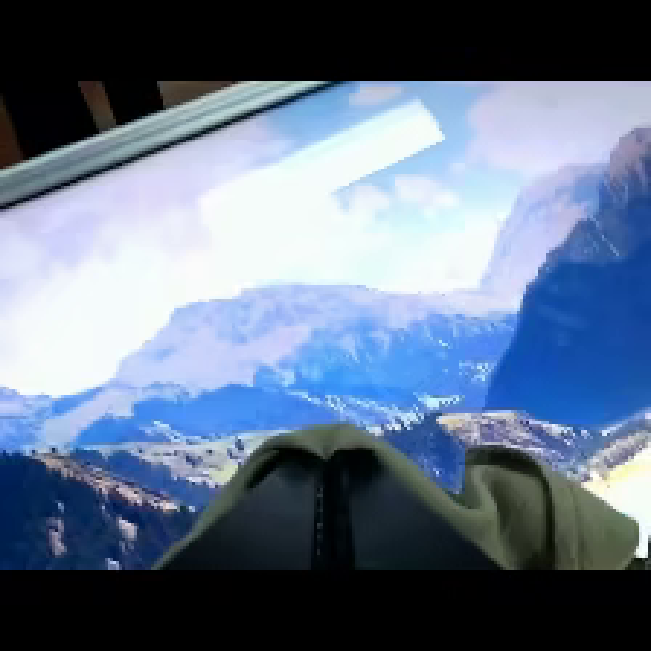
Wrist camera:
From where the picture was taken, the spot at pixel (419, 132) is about 94.3 centimeters away.
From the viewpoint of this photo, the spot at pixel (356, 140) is 94.3 centimeters away.
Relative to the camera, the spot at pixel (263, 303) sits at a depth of 78.9 centimeters.
